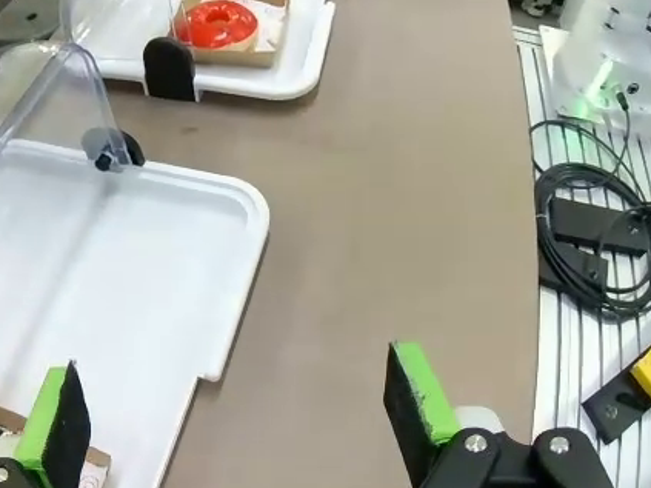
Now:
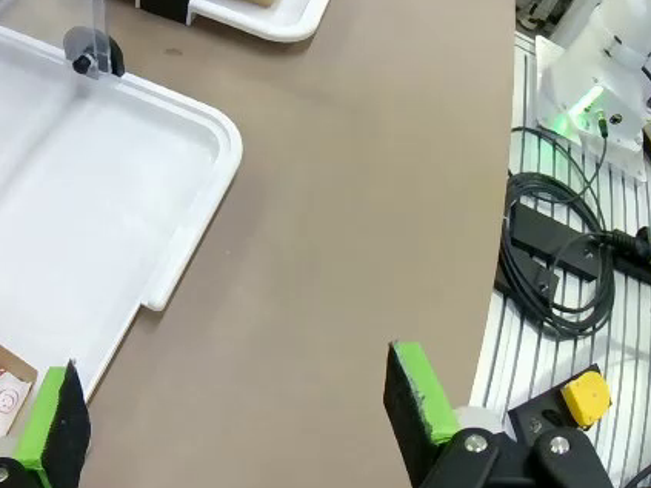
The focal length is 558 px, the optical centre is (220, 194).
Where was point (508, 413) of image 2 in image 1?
[582, 405]
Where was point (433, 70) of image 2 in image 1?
[439, 90]
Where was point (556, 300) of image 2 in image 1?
[609, 284]
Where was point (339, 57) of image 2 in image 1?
[346, 100]
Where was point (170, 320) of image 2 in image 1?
[229, 387]
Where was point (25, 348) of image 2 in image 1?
[98, 436]
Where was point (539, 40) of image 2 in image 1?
[542, 30]
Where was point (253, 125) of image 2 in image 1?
[275, 185]
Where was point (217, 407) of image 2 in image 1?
[288, 459]
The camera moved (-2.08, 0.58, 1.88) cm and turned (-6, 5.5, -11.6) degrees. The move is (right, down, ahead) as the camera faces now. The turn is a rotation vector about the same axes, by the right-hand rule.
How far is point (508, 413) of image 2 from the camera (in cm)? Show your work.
Match in image 1: (582, 405)
Lens distortion: too large to triangulate
Estimated depth ~ 52.4 cm
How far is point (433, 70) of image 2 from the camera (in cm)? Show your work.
Match in image 1: (439, 90)
Lens distortion: too large to triangulate
Estimated depth ~ 57.4 cm
